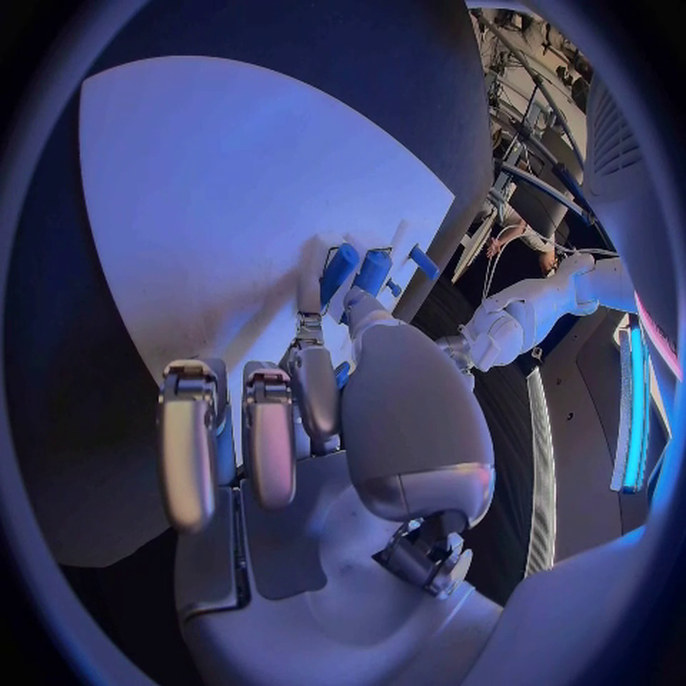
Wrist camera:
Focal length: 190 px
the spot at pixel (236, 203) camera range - 3 in.
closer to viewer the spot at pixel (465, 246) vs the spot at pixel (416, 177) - The spot at pixel (416, 177).
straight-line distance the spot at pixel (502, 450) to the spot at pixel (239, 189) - 75 in.
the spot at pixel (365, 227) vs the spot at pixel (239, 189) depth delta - 3 in.
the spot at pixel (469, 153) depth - 8 in.
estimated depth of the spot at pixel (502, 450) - 45 in.
